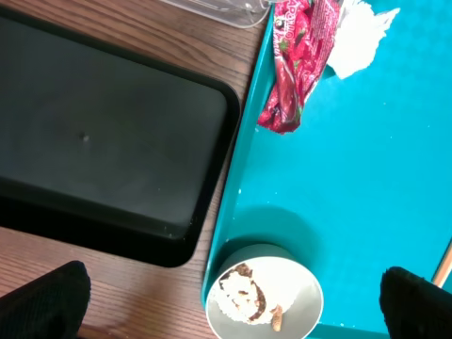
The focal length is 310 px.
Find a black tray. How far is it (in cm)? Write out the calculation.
Pixel: (86, 131)
Opposite edges: (43, 235), (93, 39)
Size in the image = sqrt((93 - 43)**2 + (235 - 39)**2) = 202 px
True size ~ 19.4 cm
Distance = focal length * true size / size in the image = 310 * 19.4 / 202 = 29.8 cm
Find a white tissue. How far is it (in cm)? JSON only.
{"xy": [363, 26], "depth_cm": 25.2}
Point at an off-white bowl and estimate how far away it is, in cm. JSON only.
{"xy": [303, 314], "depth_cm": 34.0}
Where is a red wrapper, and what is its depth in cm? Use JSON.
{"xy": [305, 20], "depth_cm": 25.4}
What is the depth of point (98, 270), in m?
0.345
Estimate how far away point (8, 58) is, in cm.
27.3
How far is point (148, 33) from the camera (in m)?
0.276
